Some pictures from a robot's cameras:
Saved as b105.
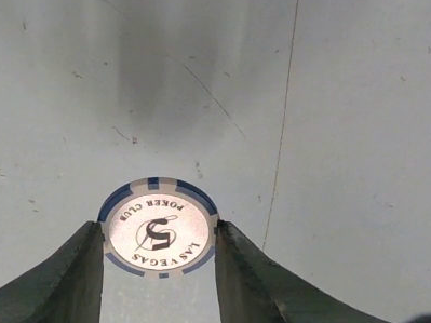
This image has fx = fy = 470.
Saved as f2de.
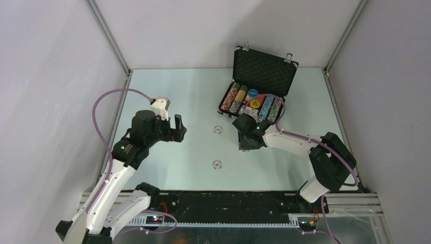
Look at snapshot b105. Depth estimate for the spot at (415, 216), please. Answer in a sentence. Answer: The camera's distance to the spot at (415, 216) comes out to 0.191m.
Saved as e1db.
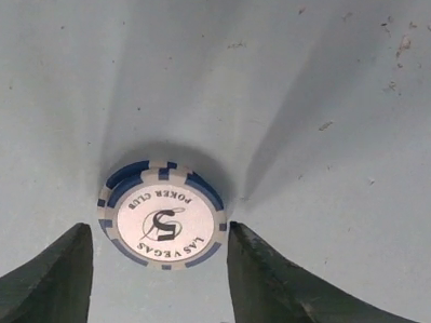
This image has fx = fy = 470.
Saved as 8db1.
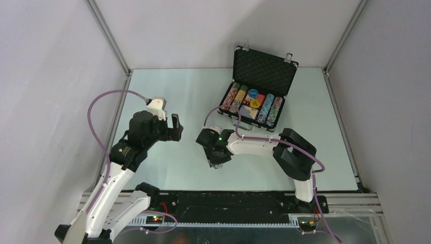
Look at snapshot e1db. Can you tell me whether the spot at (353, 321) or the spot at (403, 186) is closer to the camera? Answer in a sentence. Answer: When the spot at (353, 321) and the spot at (403, 186) are compared by distance to the camera, the closer is the spot at (353, 321).
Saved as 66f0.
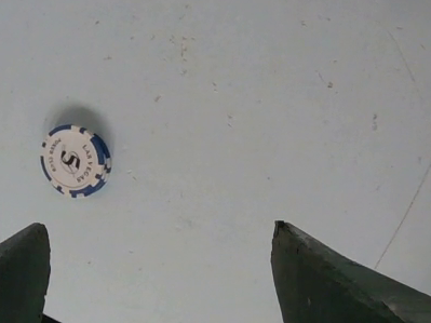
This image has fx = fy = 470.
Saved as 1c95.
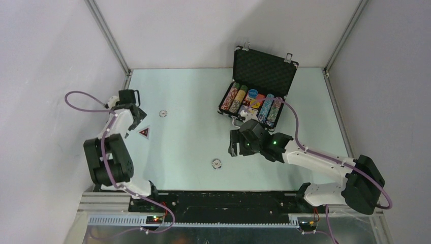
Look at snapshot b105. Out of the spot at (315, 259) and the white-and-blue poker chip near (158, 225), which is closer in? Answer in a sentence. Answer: Looking at the spot at (315, 259) and the white-and-blue poker chip near (158, 225), the camera sits closer to the white-and-blue poker chip near (158, 225).
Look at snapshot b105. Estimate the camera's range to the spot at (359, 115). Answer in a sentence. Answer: The depth at the spot at (359, 115) is 0.173m.
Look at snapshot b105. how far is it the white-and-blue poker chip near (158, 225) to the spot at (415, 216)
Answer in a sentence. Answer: Between the white-and-blue poker chip near (158, 225) and the spot at (415, 216), the distance is 0.105m.
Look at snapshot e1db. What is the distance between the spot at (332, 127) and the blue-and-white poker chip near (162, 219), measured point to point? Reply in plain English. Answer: Straight-line distance, the spot at (332, 127) to the blue-and-white poker chip near (162, 219): 0.058m.
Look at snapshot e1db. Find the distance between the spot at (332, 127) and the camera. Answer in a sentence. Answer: The estimated depth of the spot at (332, 127) from the camera is 0.140m.
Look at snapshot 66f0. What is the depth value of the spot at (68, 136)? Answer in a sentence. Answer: The range from the camera to the spot at (68, 136) is 0.255m.
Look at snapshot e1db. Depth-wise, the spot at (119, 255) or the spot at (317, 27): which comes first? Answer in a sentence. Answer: Of the spot at (119, 255) and the spot at (317, 27), the lower depth value goes to the spot at (317, 27).
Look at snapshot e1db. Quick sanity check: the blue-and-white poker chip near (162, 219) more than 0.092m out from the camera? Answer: Yes
